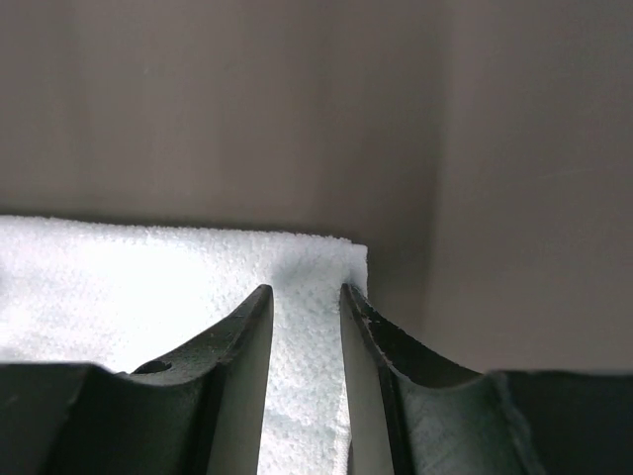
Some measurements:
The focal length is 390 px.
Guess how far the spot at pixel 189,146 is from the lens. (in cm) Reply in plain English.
About 16.0 cm.
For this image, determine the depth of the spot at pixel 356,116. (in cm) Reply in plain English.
The spot at pixel 356,116 sits about 13.6 cm away.
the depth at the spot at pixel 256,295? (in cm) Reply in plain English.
The depth is 12.8 cm.
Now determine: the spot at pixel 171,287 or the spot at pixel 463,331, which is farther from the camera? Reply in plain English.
The spot at pixel 171,287, it's more distant.
